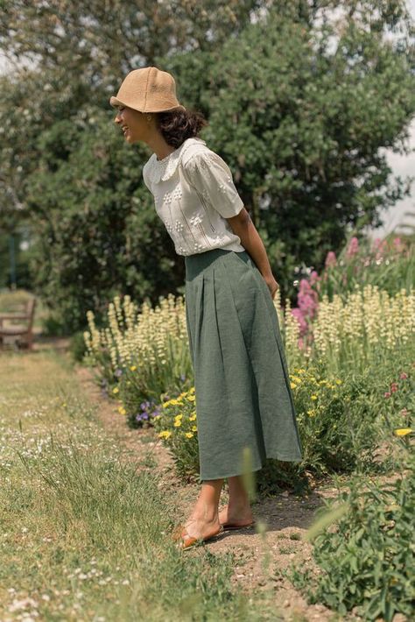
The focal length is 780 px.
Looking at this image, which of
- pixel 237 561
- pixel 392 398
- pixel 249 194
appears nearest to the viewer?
pixel 237 561

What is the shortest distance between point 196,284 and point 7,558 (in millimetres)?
1309

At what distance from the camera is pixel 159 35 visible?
10234mm

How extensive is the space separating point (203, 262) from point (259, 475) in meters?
1.30

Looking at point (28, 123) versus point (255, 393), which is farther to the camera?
point (28, 123)

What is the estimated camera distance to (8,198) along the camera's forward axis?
13.4 metres

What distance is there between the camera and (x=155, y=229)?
8.88 m

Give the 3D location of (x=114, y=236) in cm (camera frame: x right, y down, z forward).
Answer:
(-114, -91, 950)

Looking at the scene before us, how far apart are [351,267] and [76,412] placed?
2.97m

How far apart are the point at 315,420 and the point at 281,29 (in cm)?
646

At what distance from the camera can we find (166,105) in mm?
3201

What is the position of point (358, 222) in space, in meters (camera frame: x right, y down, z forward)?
(1.74, -1.01, 8.98)

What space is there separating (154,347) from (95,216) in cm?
342

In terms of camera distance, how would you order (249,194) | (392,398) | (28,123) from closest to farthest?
(392,398), (249,194), (28,123)

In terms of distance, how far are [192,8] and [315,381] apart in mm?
7222

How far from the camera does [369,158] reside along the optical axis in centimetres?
940

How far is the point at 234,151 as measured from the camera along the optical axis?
330 inches

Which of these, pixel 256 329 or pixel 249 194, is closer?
pixel 256 329

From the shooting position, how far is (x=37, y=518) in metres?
3.35

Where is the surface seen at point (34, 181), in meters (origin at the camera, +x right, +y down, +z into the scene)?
(-2.31, -1.73, 10.40)

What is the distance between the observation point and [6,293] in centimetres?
2002

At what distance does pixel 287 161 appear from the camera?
8828 mm

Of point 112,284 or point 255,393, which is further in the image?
point 112,284
